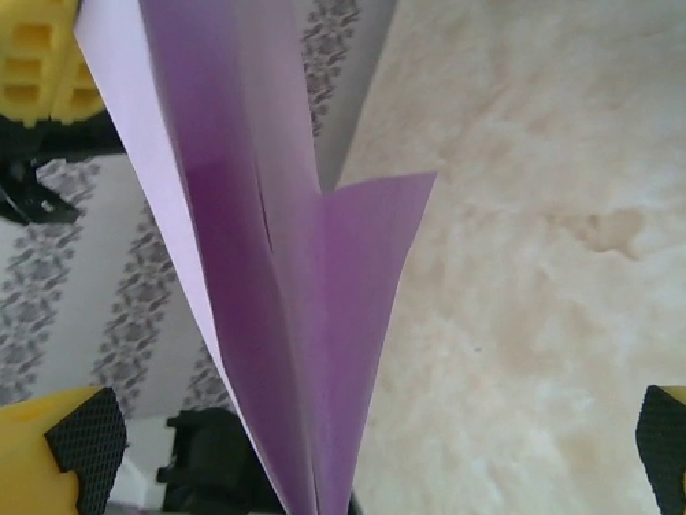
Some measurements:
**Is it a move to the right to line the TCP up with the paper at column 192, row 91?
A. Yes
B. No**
B

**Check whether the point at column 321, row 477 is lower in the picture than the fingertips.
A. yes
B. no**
A

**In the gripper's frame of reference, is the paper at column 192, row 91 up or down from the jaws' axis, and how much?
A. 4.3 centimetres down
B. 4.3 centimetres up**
B

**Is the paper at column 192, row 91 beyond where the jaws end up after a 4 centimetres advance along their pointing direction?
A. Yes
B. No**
A

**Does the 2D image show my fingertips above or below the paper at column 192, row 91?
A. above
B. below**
B

